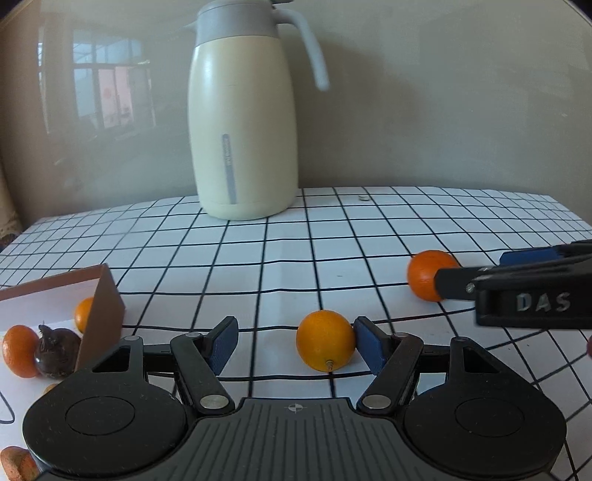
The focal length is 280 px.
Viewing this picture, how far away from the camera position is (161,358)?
0.269 feet

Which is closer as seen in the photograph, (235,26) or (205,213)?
(235,26)

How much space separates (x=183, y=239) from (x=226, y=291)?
11.4cm

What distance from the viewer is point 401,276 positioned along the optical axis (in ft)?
0.759

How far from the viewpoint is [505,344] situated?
0.155 m

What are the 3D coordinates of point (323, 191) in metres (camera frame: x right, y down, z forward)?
(0.041, -0.096, 0.404)

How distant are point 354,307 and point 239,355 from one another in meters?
0.091

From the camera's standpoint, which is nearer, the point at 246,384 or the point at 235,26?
the point at 246,384

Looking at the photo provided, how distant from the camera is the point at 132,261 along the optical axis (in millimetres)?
264

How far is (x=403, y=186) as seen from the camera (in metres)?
0.426

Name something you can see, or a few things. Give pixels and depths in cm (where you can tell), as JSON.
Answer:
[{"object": "brown cardboard box", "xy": [102, 296], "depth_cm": 15.9}, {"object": "dark fruit", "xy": [55, 352]}, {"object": "yellow-orange citrus fruit", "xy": [326, 340], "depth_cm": 12.8}, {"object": "cream thermos jug", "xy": [245, 141], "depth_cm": 27.6}]

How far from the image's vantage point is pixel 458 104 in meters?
0.363

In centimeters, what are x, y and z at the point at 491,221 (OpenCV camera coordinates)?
(27.7, -4.9, 32.0)

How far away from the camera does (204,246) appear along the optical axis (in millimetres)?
285

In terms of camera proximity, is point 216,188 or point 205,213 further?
point 205,213

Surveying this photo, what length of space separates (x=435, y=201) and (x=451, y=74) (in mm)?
231

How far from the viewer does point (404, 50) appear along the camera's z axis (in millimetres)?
321

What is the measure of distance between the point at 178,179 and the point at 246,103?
22.4cm
